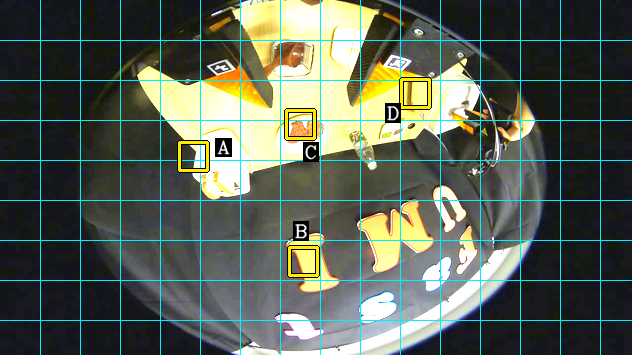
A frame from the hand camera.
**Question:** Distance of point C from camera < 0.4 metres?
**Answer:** No.

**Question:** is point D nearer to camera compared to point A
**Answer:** Yes.

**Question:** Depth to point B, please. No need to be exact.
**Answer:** About 0.53 metres.

